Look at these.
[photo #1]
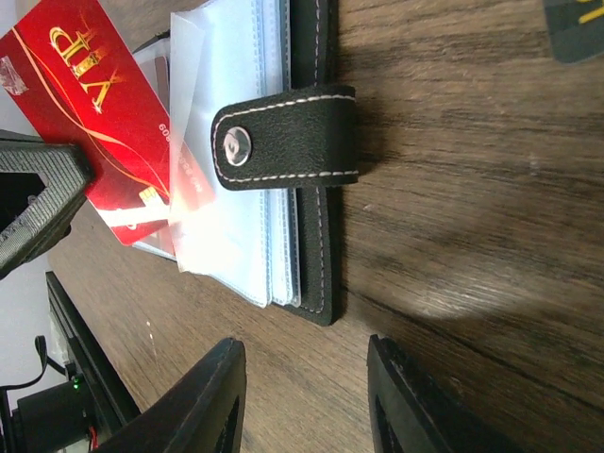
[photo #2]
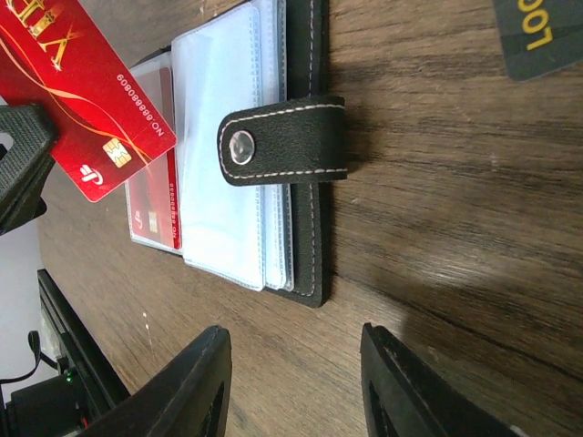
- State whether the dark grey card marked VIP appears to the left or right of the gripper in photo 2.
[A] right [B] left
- A
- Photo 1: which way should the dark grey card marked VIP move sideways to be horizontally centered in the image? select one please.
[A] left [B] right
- A
